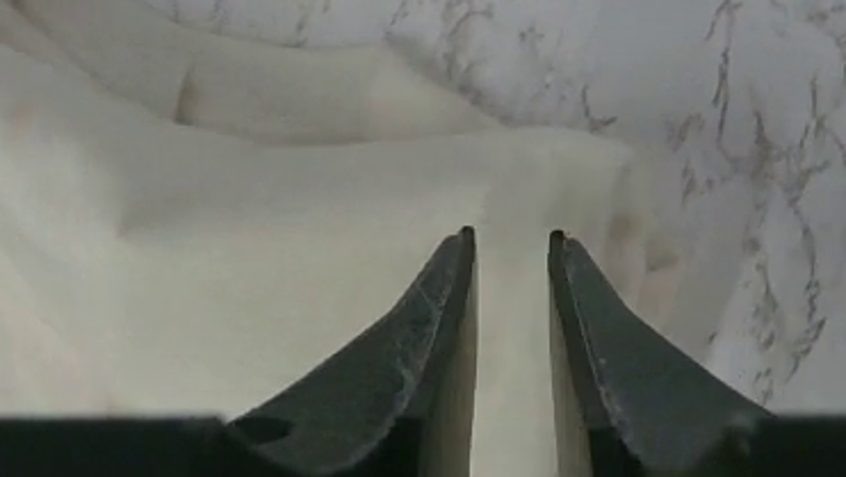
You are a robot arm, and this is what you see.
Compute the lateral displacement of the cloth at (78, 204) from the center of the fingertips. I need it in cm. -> Left 12.0cm.
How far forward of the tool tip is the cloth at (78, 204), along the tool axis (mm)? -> 65mm.
